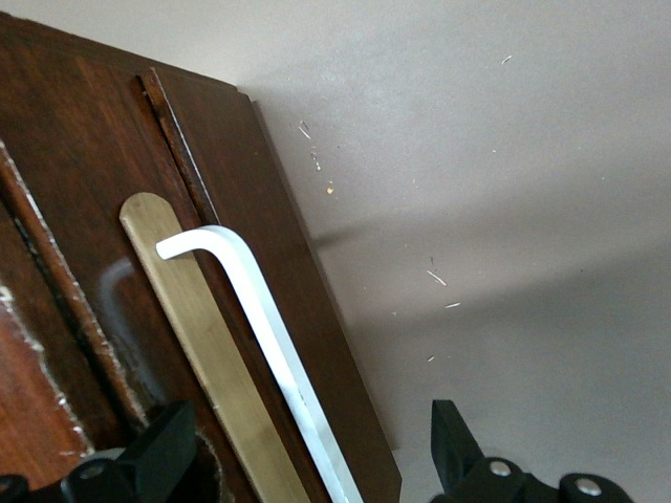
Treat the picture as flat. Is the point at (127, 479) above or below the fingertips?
below

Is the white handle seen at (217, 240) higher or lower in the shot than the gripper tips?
higher

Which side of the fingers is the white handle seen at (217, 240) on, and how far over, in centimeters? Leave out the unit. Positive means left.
+3.6

